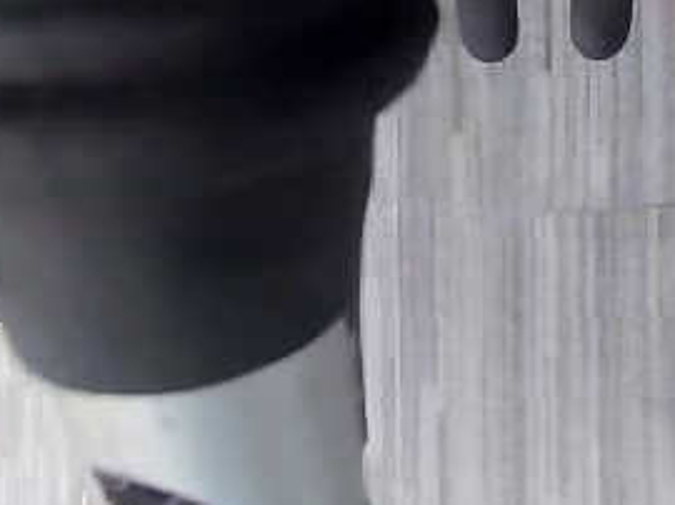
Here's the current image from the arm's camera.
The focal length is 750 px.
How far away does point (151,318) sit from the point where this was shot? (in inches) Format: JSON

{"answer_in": 2}

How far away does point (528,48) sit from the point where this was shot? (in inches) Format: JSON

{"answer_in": 29}

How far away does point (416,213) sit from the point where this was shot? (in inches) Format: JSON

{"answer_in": 33}

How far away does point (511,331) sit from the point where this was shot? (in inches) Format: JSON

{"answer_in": 29}

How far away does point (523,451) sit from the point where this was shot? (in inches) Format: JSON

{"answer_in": 29}

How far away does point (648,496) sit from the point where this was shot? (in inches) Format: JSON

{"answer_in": 24}

